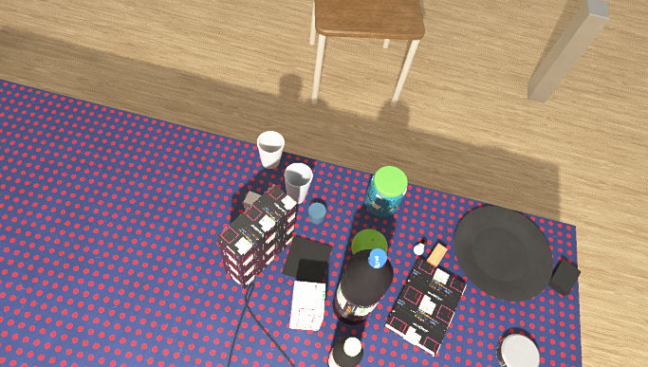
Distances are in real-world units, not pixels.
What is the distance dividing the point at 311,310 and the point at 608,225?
168.0 centimetres

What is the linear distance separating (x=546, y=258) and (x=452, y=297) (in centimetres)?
27.8

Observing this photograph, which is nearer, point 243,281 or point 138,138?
point 243,281

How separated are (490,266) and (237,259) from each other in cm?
62.1

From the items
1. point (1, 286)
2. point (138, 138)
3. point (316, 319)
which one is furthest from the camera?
point (138, 138)

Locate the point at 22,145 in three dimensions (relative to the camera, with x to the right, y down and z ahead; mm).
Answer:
(-763, -96, 1219)

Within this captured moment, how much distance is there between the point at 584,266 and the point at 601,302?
149 mm

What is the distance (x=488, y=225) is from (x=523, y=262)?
0.119 m

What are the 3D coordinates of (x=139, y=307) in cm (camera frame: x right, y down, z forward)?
(-39.9, 26.9, 105.7)

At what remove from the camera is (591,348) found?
182.7 cm

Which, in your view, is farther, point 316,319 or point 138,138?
point 138,138

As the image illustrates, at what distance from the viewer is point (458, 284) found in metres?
1.128

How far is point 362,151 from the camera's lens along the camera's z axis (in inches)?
84.85

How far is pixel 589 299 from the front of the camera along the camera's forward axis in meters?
1.921

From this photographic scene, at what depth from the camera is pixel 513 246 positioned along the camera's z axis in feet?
3.985

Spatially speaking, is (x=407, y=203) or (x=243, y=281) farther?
(x=407, y=203)

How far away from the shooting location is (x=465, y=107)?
2338 mm

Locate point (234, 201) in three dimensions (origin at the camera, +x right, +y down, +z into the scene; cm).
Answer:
(-22.1, 4.5, 120.2)

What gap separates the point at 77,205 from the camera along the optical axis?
115.6 cm

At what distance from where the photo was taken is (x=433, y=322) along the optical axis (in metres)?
1.079

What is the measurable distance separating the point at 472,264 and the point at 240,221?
57.8 cm

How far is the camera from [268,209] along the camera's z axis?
3.187 ft

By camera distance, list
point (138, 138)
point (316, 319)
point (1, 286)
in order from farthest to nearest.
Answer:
1. point (138, 138)
2. point (1, 286)
3. point (316, 319)
